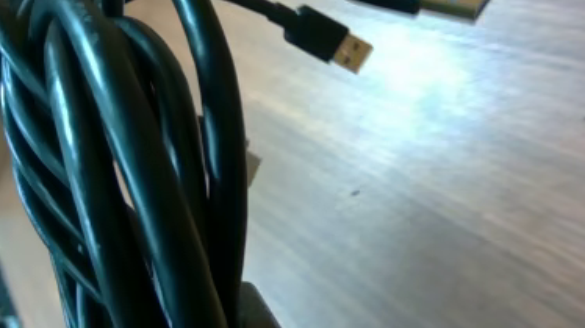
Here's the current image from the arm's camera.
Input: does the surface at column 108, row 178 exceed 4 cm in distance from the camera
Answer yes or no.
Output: Yes.
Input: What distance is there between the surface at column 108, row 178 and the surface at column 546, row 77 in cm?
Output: Approx. 30.1 cm.
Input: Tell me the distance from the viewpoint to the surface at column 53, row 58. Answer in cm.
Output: Approx. 7.2 cm.
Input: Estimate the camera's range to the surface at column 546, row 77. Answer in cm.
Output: Approx. 31.2 cm.
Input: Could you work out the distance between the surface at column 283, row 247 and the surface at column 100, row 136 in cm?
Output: Approx. 34.2 cm.
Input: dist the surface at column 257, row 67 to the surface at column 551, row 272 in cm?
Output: Approx. 27.6 cm.
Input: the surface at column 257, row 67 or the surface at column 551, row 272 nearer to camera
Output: The surface at column 551, row 272.
